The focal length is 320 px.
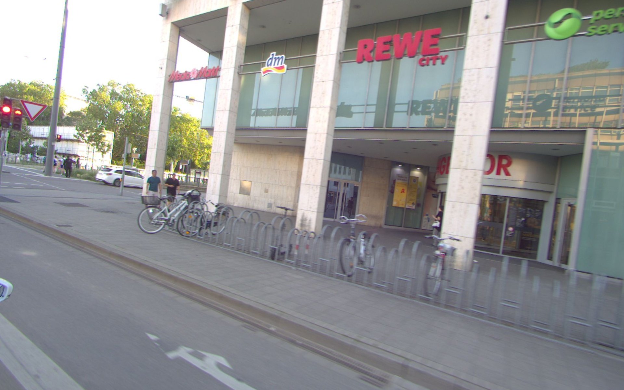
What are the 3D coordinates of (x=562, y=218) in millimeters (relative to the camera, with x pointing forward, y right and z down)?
(12239, 9506, 547)

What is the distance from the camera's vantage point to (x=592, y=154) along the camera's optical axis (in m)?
10.1

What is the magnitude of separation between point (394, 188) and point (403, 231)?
202 inches

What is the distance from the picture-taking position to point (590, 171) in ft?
33.2

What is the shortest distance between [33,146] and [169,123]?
71175mm

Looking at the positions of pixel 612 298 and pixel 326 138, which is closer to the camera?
pixel 612 298

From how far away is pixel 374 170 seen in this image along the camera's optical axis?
20289 millimetres

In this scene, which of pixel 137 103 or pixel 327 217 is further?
pixel 137 103

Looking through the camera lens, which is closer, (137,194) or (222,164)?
(222,164)

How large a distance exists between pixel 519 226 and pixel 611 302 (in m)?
6.31

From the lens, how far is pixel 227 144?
1419 centimetres

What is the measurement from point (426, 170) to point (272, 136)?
10.4 metres

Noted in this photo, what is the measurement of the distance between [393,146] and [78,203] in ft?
46.2

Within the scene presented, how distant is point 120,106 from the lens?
74510 millimetres

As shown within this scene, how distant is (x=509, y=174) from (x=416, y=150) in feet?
13.4

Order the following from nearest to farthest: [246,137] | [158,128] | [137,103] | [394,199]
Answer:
[158,128]
[246,137]
[394,199]
[137,103]

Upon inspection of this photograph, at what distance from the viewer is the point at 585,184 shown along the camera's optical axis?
10.2 meters

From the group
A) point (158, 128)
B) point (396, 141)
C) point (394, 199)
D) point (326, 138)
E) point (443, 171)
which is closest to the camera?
point (326, 138)

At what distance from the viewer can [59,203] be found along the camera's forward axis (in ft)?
41.2

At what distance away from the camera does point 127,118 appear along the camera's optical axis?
74.2 m

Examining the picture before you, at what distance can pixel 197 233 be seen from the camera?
8.90 m

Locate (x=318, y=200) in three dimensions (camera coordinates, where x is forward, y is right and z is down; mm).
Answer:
(11476, 177, -106)

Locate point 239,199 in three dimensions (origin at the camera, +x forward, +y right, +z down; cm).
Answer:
(2167, -504, -27)
